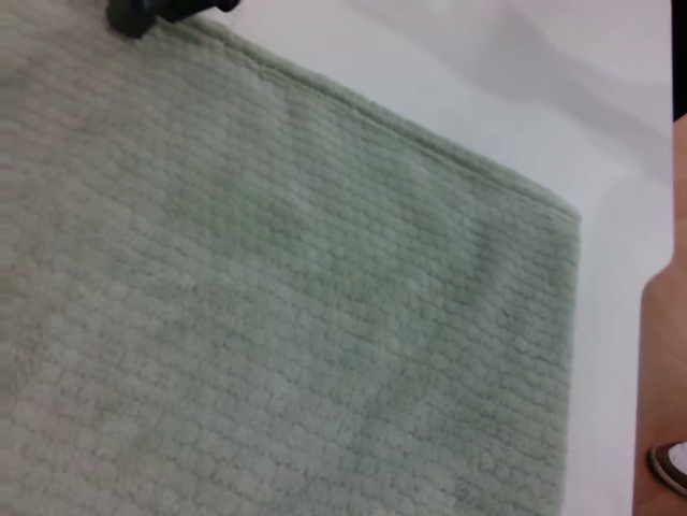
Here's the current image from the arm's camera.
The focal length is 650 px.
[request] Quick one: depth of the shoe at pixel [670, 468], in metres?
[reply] It's 1.253 metres away.
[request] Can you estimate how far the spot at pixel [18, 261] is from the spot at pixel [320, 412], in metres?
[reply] The distance is about 0.143 metres.
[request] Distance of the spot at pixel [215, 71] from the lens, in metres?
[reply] It's roughly 0.376 metres from the lens.
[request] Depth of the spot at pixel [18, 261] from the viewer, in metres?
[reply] Close to 0.277 metres.
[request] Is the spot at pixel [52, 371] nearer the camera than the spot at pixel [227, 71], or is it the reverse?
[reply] The spot at pixel [52, 371] is nearer.
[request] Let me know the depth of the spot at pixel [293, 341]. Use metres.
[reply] Its depth is about 0.301 metres.
